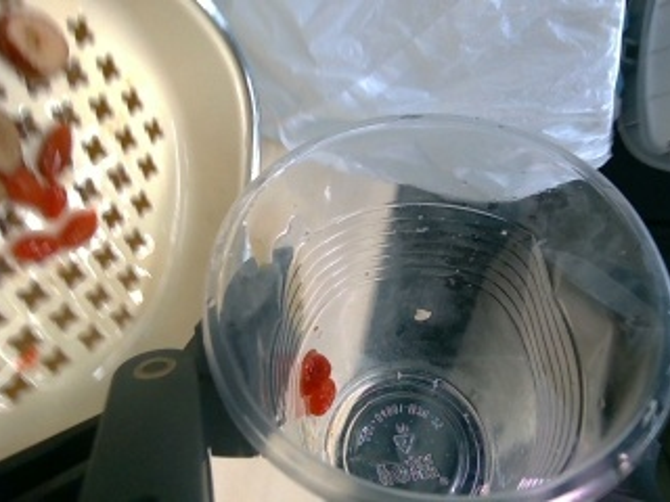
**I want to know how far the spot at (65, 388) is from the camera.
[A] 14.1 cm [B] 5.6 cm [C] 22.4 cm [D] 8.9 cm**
[A]

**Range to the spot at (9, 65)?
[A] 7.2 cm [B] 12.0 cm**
[B]

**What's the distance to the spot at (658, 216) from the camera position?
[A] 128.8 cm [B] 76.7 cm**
[A]

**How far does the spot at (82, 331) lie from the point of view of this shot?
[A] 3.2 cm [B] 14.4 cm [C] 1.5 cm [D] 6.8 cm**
[B]

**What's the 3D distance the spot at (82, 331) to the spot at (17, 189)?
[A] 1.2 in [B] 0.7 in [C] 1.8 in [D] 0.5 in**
[C]

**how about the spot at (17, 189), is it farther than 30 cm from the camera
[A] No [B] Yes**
[A]

